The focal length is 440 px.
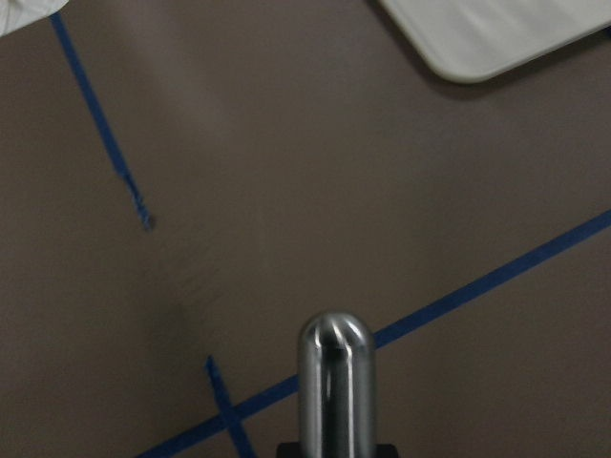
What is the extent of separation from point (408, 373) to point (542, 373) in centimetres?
8.2

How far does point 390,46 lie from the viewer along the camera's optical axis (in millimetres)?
359

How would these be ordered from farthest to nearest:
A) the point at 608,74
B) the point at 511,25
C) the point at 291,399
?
1. the point at 511,25
2. the point at 608,74
3. the point at 291,399

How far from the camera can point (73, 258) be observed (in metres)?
0.32

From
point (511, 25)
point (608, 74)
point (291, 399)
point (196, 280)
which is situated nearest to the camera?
point (291, 399)

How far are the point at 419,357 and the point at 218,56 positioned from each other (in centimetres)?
28.3

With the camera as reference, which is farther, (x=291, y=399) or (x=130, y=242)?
(x=130, y=242)

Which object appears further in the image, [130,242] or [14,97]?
[14,97]

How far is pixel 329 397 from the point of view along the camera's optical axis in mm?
116

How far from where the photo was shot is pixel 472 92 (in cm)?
33.8

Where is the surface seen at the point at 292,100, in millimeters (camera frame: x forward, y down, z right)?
(350, -103, -11)

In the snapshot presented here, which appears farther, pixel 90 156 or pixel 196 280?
pixel 90 156

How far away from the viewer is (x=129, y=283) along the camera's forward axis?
12.30 inches

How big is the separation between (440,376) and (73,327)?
0.813 feet

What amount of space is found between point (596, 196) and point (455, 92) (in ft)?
0.40

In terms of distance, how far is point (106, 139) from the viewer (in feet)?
1.16

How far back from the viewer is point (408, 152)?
32.6 centimetres

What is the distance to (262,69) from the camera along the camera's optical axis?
36.3 cm

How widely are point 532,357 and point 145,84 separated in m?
0.35

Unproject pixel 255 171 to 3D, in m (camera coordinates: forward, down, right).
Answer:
(0.332, -0.045, -0.038)

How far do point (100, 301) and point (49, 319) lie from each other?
0.04m

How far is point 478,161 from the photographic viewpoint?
31.9 centimetres

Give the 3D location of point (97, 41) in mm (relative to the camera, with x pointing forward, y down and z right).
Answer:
(388, -167, -182)
